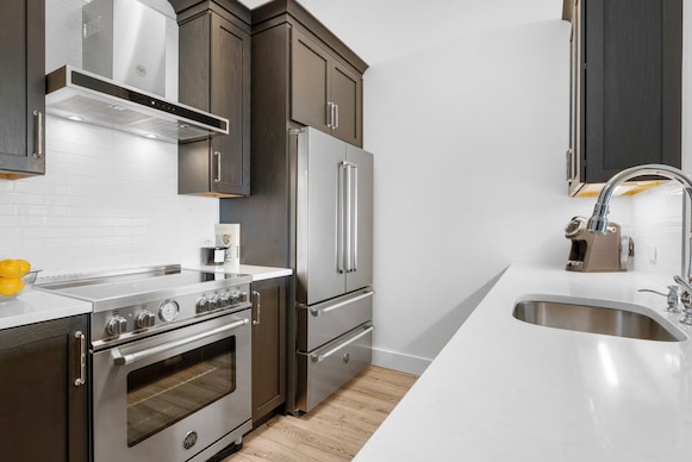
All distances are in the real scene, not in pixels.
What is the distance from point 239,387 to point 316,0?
3.36m

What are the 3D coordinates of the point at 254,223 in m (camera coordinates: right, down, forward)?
(-0.62, -0.05, 2.53)

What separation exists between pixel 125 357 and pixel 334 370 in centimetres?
150

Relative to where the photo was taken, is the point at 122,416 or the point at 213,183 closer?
the point at 122,416

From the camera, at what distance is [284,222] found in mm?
2388

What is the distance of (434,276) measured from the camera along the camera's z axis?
3.01 m

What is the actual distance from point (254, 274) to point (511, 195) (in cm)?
187

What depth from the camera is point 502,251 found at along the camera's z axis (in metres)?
2.76

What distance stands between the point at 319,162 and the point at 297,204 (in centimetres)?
32

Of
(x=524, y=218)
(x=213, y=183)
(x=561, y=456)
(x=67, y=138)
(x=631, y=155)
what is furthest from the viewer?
(x=524, y=218)

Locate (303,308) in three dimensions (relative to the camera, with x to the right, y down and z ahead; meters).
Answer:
(-0.27, 0.49, 2.40)

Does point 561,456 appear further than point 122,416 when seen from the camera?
No

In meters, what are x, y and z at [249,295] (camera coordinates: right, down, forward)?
(-0.55, 0.37, 2.13)

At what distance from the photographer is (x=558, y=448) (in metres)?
0.46

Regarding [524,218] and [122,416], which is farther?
[524,218]

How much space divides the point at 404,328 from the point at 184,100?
2.35 m

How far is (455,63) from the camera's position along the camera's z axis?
2.91m

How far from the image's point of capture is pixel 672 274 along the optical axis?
5.40 feet

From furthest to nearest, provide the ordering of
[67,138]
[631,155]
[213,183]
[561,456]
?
[213,183], [67,138], [631,155], [561,456]

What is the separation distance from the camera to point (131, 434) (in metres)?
1.54

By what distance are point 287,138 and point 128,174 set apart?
964 millimetres

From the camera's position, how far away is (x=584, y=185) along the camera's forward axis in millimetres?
1656

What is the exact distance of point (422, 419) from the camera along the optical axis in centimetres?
52
